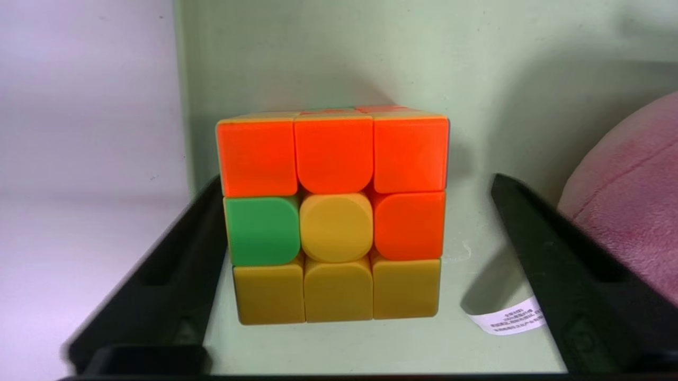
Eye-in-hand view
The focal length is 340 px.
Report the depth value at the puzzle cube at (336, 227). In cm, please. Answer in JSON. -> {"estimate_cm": 8.7}
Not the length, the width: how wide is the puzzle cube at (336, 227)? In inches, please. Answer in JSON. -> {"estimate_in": 0.7}
